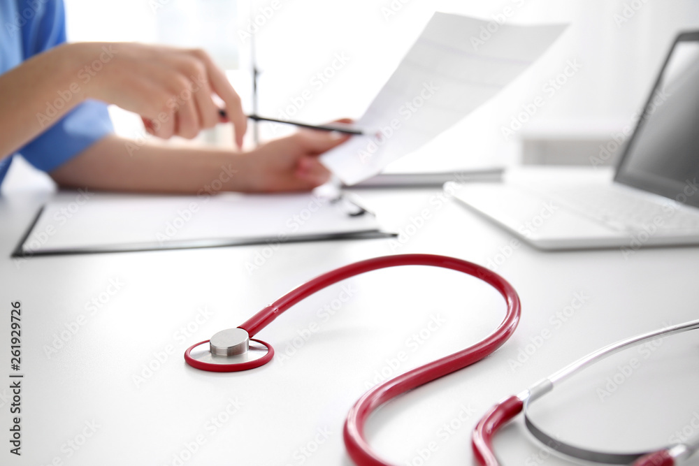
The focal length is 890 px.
Real size comparison: the clipboard @ (188, 223) versus the stethoscope chest piece @ (229, 352). Which is bigger? -> In real life, the clipboard.
Is the stethoscope chest piece @ (229, 352) or the black pen @ (305, 125) the nearer one? -> I'd say the stethoscope chest piece.
Could you work out the distance between the stethoscope chest piece @ (229, 352) and the clipboard @ (188, 223)? Measure in cm. -> About 24.5 cm apart.
What depth would a depth sensor at the camera report for the clipboard @ (188, 223)? Measure in cm. -> The depth is 70.5 cm.
